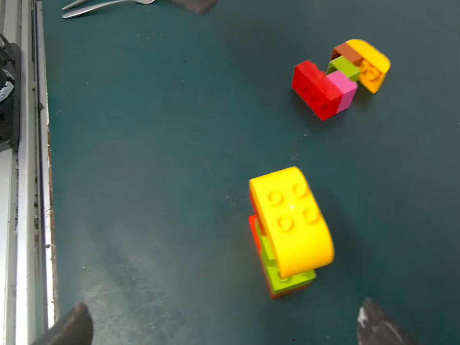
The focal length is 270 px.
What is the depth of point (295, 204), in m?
0.18
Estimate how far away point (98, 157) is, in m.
0.32
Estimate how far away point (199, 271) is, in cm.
24.6
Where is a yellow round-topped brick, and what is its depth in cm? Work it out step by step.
Position in the image: (292, 220)
Edges: (263, 231), (320, 210)
Size in pixels = √((320 − 263)² + (231 − 210)²) = 61 px
Physical size ≈ 3.8 cm
Depth = focal length × physical size / size in pixels = 270 × 3.8 / 61 = 16.8 cm
